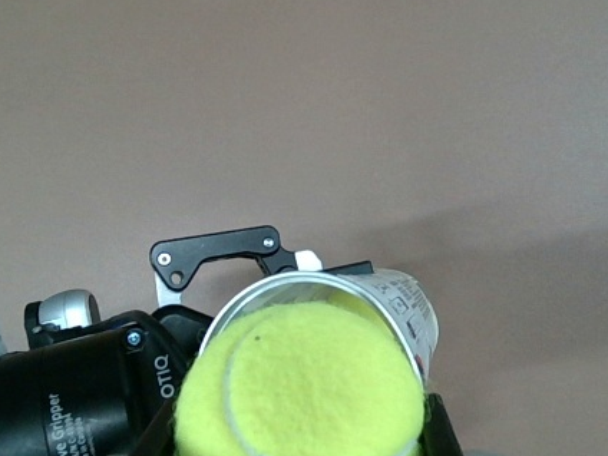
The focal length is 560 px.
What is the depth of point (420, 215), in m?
0.388
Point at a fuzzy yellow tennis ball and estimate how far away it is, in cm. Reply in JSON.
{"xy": [300, 413], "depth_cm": 12.4}
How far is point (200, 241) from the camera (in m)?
0.253
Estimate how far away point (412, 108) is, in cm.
39.2
